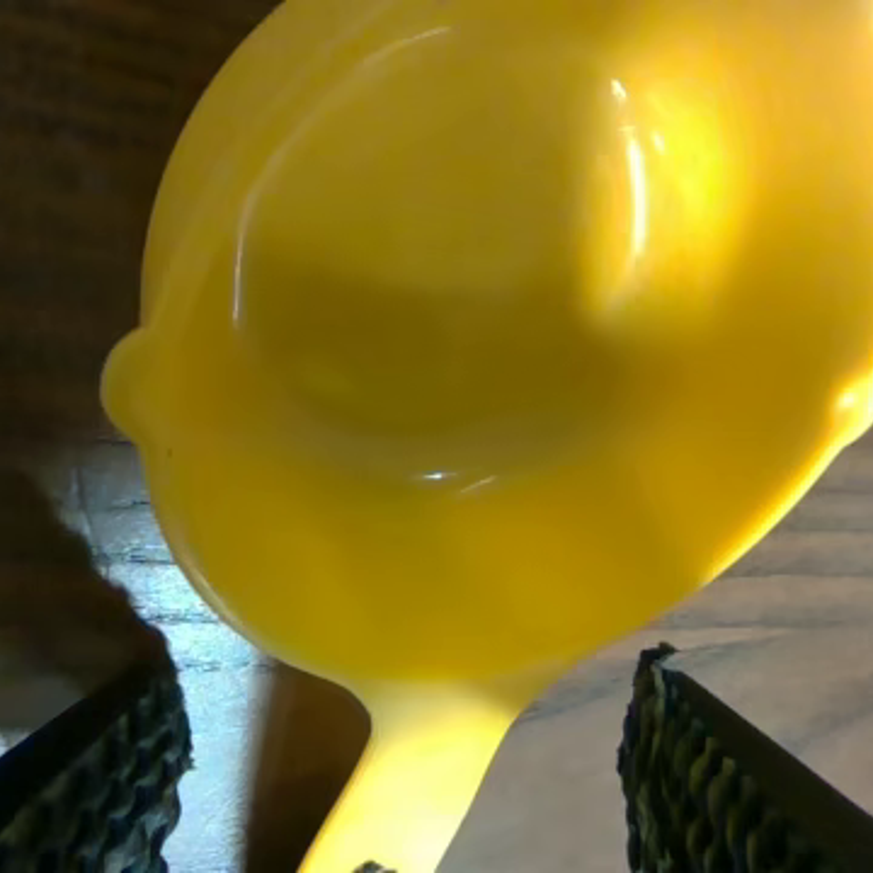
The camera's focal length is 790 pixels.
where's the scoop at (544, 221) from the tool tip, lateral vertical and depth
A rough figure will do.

right: 1 inch, up: 2 inches, forward: 0 inches

